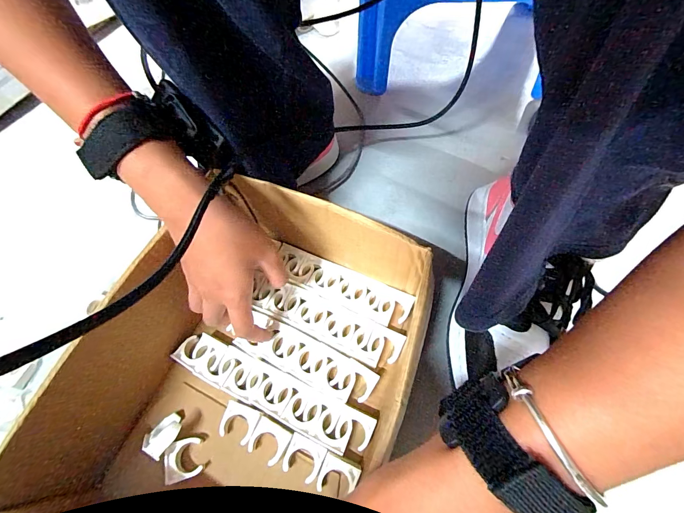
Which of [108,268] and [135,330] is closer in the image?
[135,330]

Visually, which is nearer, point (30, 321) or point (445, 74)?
point (30, 321)

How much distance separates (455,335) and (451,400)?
132 mm

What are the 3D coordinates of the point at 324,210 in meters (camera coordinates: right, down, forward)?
(-0.016, -0.040, 0.295)

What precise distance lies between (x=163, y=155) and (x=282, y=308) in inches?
7.51

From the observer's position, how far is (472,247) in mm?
341

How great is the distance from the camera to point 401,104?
528mm

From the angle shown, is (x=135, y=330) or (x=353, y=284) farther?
(x=353, y=284)

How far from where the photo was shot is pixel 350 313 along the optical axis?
35.1 cm

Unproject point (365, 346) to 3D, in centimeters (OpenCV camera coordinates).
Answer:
(2.3, 9.0, 33.4)

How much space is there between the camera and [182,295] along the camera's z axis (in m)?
0.34

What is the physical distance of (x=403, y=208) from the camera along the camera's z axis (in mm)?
424

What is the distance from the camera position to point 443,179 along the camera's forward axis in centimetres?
44.8

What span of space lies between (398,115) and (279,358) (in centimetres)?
39.6

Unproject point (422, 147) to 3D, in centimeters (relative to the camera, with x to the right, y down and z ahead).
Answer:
(11.4, -15.4, 47.7)

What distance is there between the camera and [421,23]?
0.58 meters

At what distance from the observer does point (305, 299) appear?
36.0cm

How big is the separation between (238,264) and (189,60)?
14.3cm

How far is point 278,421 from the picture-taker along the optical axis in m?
0.31

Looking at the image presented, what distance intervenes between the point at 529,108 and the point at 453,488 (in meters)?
0.51

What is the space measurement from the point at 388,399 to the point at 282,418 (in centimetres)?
10.1

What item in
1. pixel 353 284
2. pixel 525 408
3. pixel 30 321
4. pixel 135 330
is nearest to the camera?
pixel 525 408

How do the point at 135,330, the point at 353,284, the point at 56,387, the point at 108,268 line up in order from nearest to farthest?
the point at 56,387
the point at 135,330
the point at 353,284
the point at 108,268
